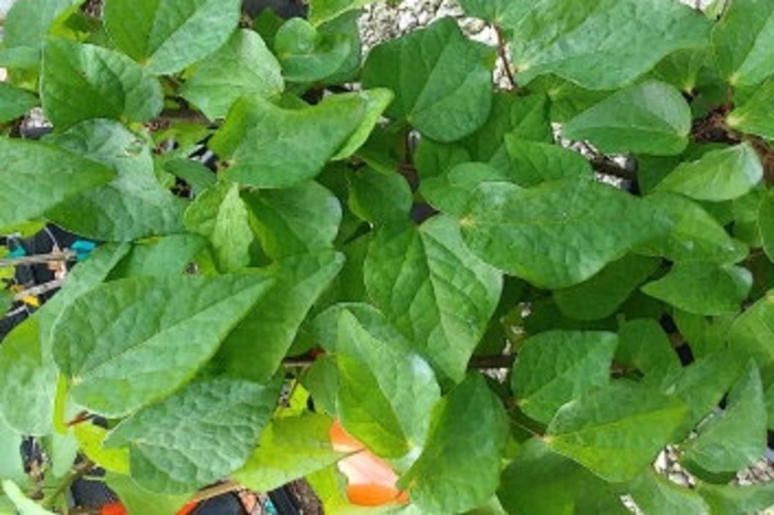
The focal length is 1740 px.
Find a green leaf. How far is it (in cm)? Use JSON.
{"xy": [146, 335], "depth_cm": 60.0}
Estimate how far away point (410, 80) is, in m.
0.693
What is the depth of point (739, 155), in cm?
66.6
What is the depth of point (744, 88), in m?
0.667
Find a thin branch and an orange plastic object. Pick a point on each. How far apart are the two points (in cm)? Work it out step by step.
Thin branch: pixel (504, 58), depth ≈ 69.8 cm
Orange plastic object: pixel (365, 472), depth ≈ 74.3 cm
Gap in the image plane ≈ 18.1 cm
Depth gap = 74.3 - 69.8 = 4.5 cm
Distance = sqrt(gap in the image plane^2 + depth gap^2) = sqrt(18.1^2 + 4.5^2) = 18.7 cm
